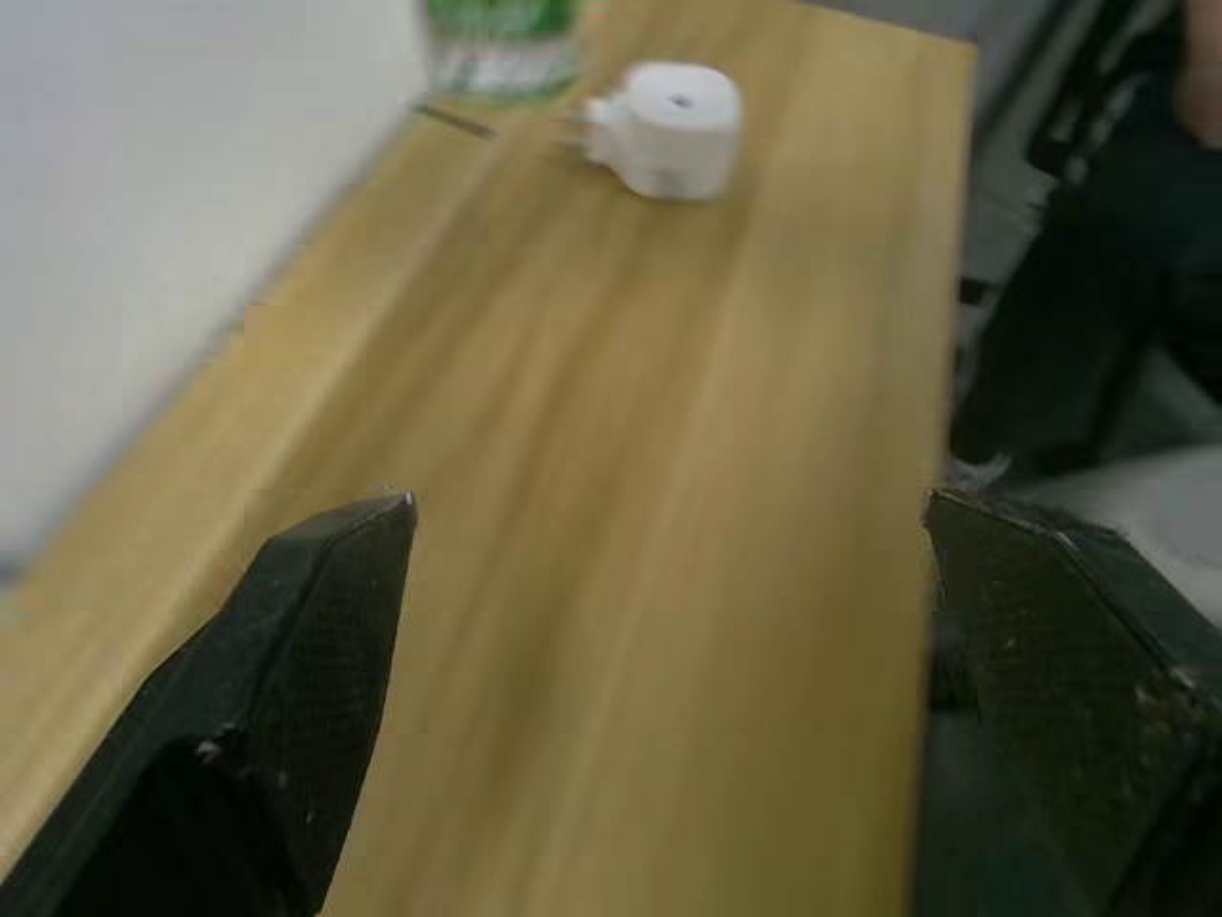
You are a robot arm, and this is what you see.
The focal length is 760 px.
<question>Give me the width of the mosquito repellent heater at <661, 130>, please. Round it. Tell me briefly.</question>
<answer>About 8 cm across.</answer>
